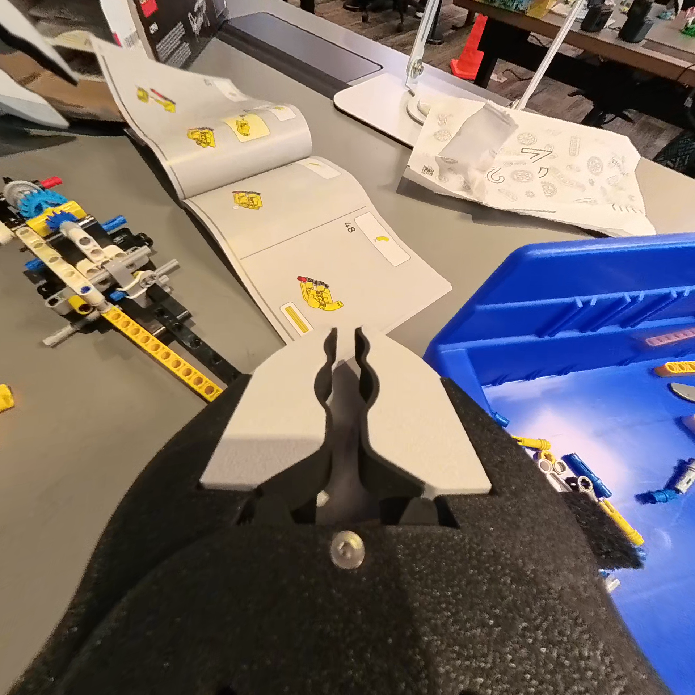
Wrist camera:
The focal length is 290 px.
(1) Any idea how far the surface at column 677, row 428 is from the surface at column 561, row 52? Don't use digits.
Solution: one thousand six hundred fifty-eight millimetres
(2) How much distance separates the camera from the surface at column 592, row 403? Don't use digits.
Solution: one hundred eighty-one millimetres
(3) I need to know: is the surface at column 681, row 146 over 3000 millimetres from the camera? (Y/N)
Solution: N
(4) What is the true 3D distance from the surface at column 551, row 124 to the surface at column 592, row 403? Don't use digits.
Solution: two hundred ninety-five millimetres
(5) closer to camera: the surface at column 100, row 19 or the surface at column 677, row 428?
Solution: the surface at column 677, row 428
